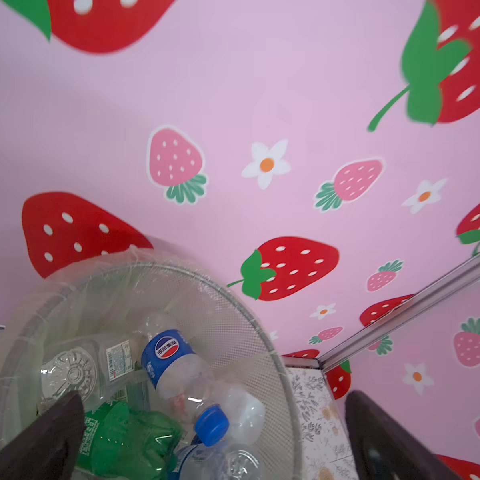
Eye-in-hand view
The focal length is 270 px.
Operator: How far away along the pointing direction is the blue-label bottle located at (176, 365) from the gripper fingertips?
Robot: 15 cm
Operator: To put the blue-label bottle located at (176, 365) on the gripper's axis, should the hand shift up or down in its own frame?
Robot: Down
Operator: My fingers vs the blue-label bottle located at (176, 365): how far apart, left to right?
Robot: 4 cm left
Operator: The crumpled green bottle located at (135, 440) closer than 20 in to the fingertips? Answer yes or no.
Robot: Yes
